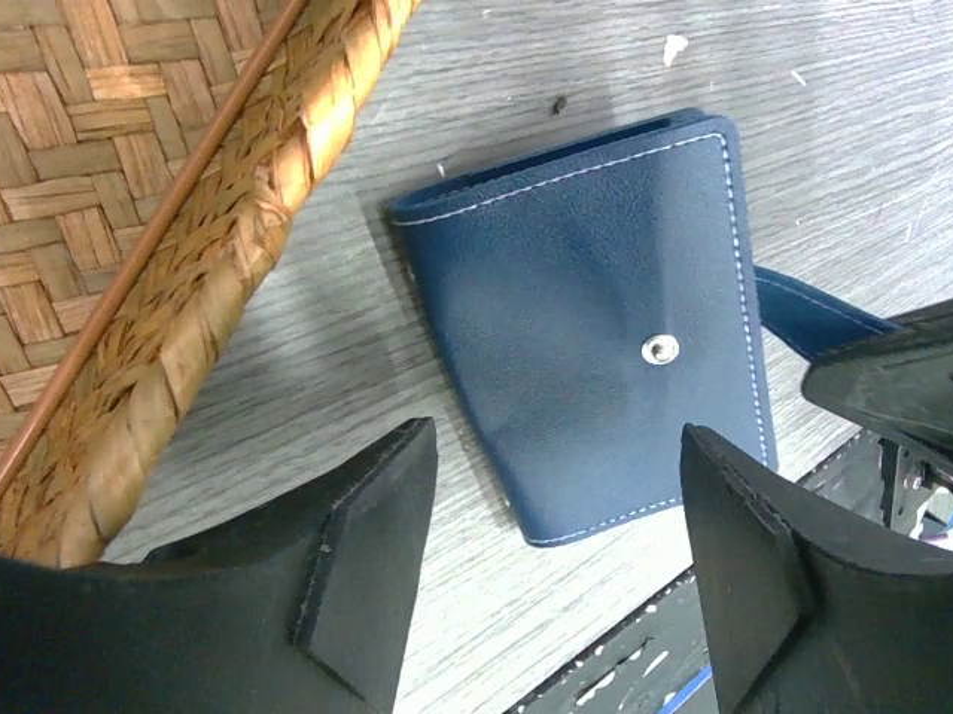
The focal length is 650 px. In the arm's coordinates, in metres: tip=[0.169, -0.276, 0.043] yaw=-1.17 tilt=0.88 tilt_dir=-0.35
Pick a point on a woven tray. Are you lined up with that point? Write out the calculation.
Woven tray: pixel (96, 281)
Going straight down, the gripper lands at: (519, 421)
Error right in the image ≈ -0.078 m
Error up in the image ≈ 0.041 m
Image right, in the arm's axes = (cos(yaw), sin(yaw)) = (cos(-1.17), sin(-1.17)) = (0.390, -0.921)
Image up, in the arm's axes = (-sin(yaw), cos(yaw)) = (0.921, 0.390)
Move = error right * image right + error up * image up = -0.078 * (0.390, -0.921) + 0.041 * (0.921, 0.390) = (0.007, 0.088) m
New position = tip + move = (0.169, -0.276) + (0.007, 0.088) = (0.176, -0.188) m
Length of the move = sqrt(0.007^2 + 0.088^2) = 0.088 m
Lined up (within 0.02 m)? 0.088 >= 0.02, so no
